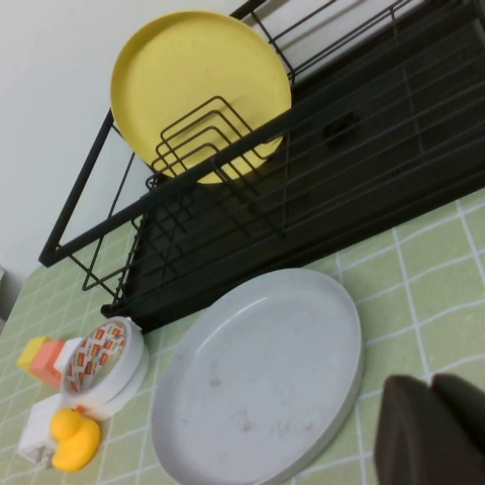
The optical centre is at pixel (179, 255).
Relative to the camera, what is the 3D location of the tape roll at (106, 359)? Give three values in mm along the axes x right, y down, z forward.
[-72, 102, 605]
